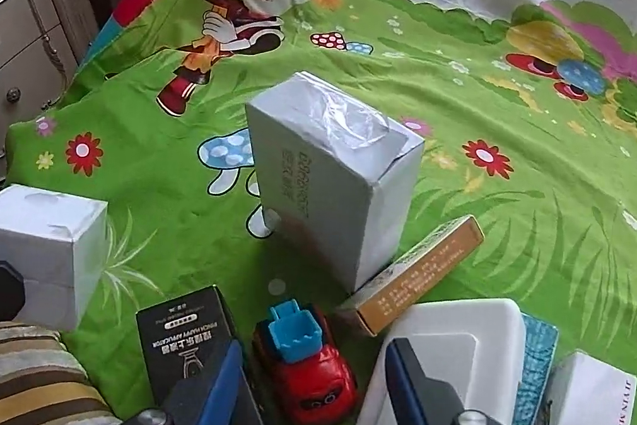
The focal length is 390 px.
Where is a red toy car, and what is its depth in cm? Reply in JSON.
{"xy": [308, 375], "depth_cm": 14.4}
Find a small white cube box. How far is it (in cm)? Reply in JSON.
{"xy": [35, 252], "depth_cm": 9.4}
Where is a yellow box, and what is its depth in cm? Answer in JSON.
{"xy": [415, 274], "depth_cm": 16.9}
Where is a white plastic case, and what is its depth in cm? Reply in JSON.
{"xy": [460, 349], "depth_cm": 13.7}
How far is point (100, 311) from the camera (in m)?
0.19
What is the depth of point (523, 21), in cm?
33.5
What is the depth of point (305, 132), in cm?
13.6
